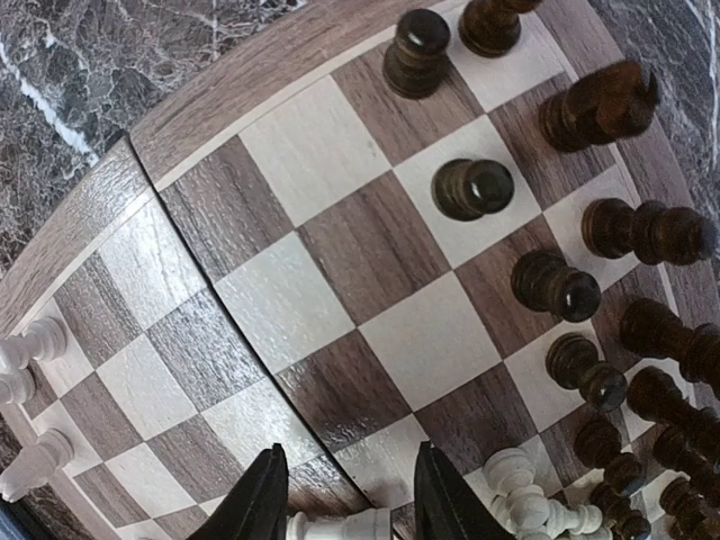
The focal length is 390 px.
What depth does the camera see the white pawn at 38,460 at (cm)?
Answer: 10.1 cm
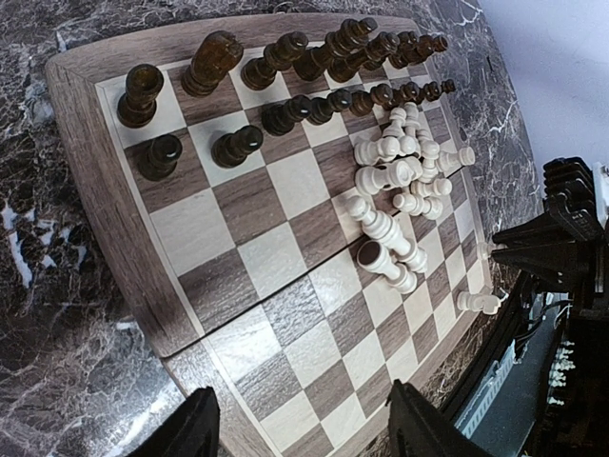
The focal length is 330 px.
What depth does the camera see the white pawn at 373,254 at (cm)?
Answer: 17.8 cm
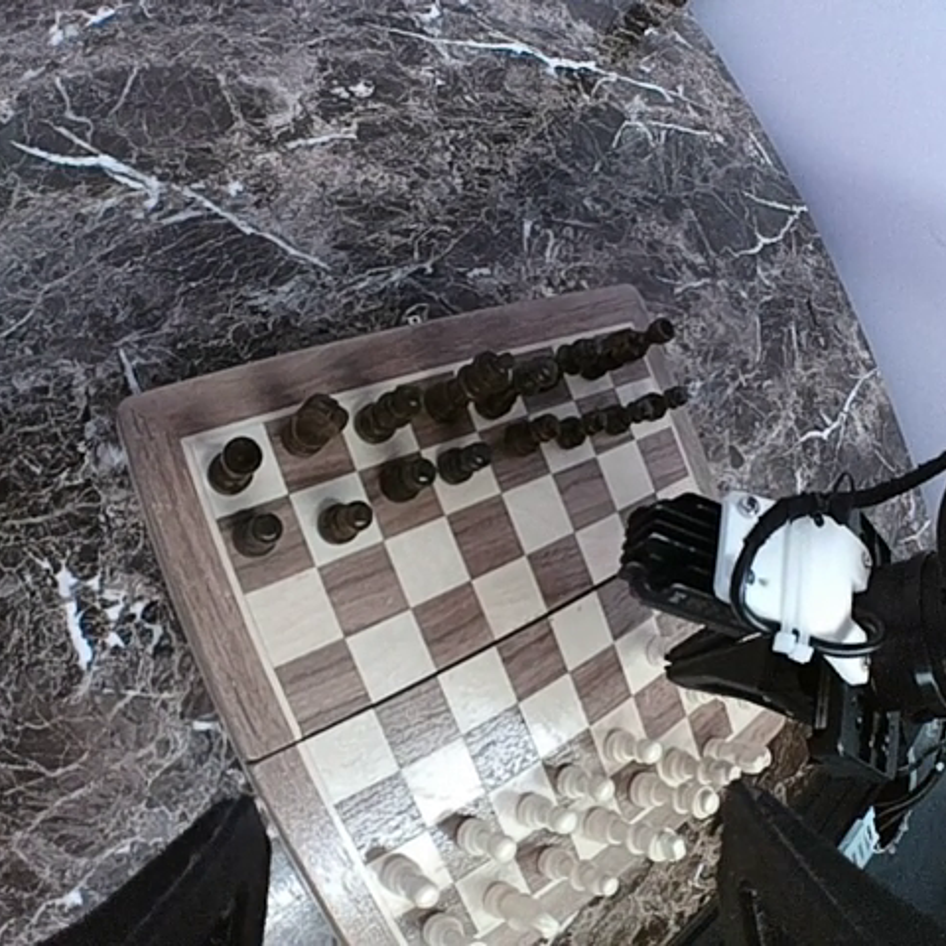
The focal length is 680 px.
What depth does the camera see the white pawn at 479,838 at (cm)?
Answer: 25.7 cm
